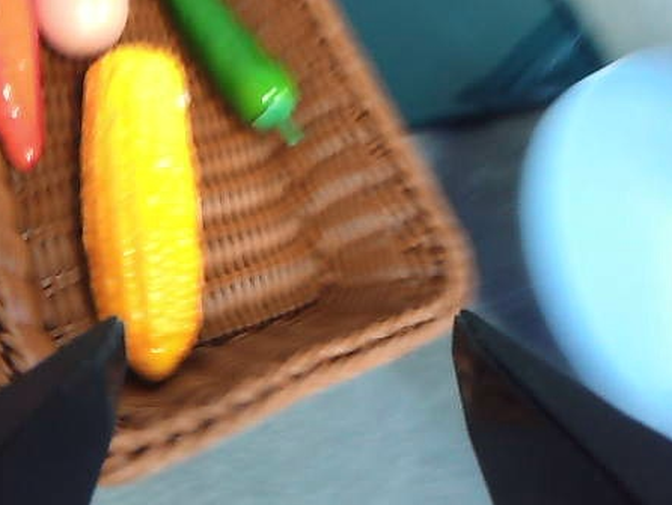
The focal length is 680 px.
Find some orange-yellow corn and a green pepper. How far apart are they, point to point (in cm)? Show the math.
Orange-yellow corn: pixel (140, 201), depth ≈ 26.0 cm
Green pepper: pixel (255, 83), depth ≈ 32.3 cm
Gap across the image ≈ 6.6 cm
Depth gap = 32.3 − 26.0 = 6.3 cm
Straight-line distance = √(gap across the image² + depth gap²) = √(6.6² + 6.3²) = 9.1 cm
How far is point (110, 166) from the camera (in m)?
0.27
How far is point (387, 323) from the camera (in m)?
0.27
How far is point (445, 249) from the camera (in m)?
0.30
